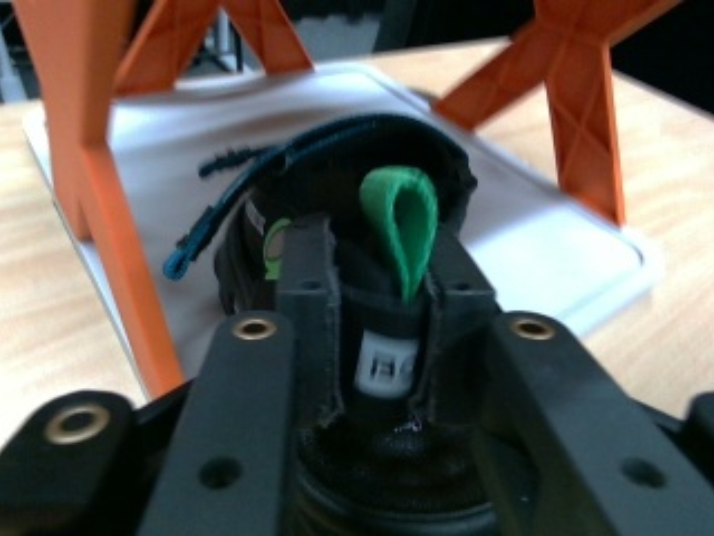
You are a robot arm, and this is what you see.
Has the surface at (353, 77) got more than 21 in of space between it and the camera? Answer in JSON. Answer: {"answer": false}
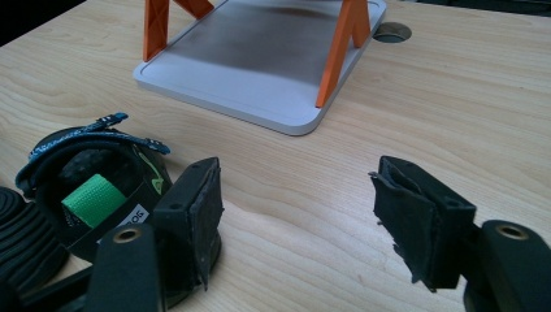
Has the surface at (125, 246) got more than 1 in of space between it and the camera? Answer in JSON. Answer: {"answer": true}
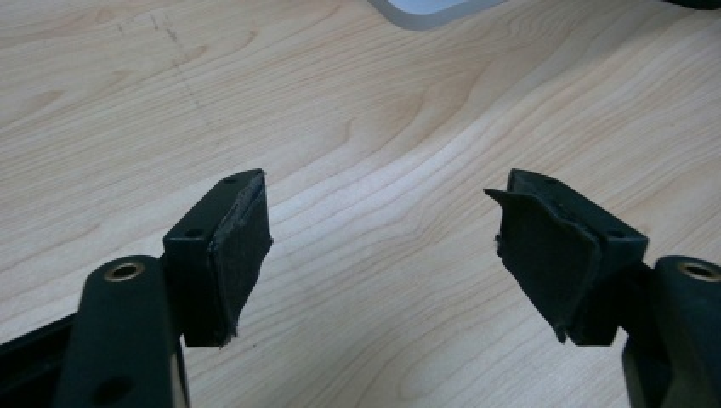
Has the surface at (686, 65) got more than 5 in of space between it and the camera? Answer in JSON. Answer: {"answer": true}
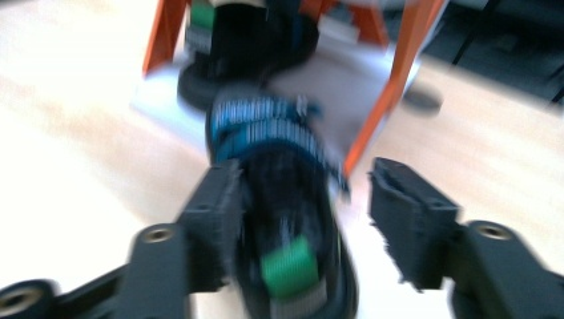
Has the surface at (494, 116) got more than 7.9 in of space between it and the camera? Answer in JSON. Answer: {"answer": true}
